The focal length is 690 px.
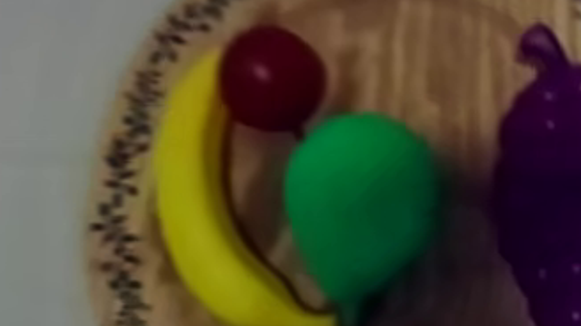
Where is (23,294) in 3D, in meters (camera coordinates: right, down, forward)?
(-0.162, 0.078, 0.391)

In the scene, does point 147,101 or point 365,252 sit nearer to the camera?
point 365,252

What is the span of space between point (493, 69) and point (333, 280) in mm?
121

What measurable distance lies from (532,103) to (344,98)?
0.10m

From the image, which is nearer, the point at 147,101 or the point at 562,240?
the point at 562,240

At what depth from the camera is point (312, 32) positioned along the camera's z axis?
1.125ft

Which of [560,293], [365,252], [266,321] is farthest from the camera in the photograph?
[266,321]

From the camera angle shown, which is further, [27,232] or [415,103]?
[27,232]

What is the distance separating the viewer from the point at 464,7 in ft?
1.03

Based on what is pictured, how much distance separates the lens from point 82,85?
0.41 metres

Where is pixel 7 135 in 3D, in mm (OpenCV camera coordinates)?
(-183, -20, 422)

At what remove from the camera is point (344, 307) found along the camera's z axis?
11.57 inches

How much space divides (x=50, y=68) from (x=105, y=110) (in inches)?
2.32

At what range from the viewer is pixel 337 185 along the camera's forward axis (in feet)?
0.90

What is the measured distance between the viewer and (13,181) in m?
0.41

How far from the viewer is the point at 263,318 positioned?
304 millimetres

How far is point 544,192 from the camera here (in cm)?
24.8

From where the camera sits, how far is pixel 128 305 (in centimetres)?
34.9

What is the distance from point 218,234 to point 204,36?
11.1 centimetres

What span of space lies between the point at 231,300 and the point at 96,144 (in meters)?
0.14

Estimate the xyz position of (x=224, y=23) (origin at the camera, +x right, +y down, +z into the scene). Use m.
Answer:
(-0.035, -0.074, 0.359)

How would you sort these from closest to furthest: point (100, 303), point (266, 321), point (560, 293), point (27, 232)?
1. point (560, 293)
2. point (266, 321)
3. point (100, 303)
4. point (27, 232)

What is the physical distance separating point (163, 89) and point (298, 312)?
0.459ft
